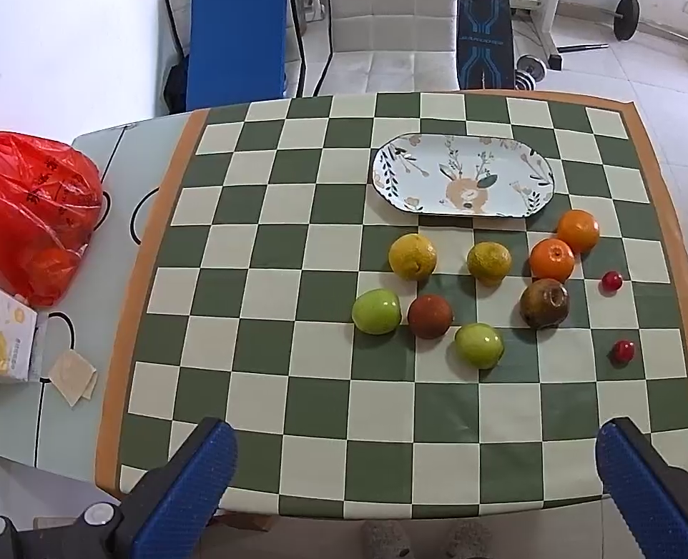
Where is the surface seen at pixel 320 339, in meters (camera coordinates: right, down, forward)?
(-0.031, 0.077, 0.563)

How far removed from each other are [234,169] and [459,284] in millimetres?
416

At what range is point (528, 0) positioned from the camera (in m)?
1.85

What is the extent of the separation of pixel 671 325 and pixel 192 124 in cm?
89.6

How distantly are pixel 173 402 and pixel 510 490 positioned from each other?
447mm

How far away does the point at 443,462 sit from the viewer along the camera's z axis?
18.67 inches

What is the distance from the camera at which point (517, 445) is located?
470 mm

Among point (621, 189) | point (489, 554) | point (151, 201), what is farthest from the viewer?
point (489, 554)

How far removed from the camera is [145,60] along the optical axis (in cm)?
108.4

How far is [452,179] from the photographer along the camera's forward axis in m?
0.64

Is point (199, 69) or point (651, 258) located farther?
point (199, 69)

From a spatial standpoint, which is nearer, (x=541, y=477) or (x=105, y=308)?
(x=541, y=477)

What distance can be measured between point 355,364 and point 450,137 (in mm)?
382

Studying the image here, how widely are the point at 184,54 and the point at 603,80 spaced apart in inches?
74.60

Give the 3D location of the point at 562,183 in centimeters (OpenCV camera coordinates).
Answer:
(34.4, -15.8, 62.6)

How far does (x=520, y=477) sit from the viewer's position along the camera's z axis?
45.2 centimetres

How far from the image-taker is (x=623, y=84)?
172.5 cm

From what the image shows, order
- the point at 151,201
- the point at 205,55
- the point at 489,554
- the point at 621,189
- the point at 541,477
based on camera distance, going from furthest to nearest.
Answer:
the point at 205,55, the point at 489,554, the point at 151,201, the point at 621,189, the point at 541,477

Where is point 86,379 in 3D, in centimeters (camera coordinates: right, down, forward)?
(-39.8, 14.5, 57.5)

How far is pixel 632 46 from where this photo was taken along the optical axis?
1.89m

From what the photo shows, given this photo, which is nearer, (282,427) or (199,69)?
(282,427)

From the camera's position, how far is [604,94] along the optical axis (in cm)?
169.8

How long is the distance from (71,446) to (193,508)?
0.61 metres
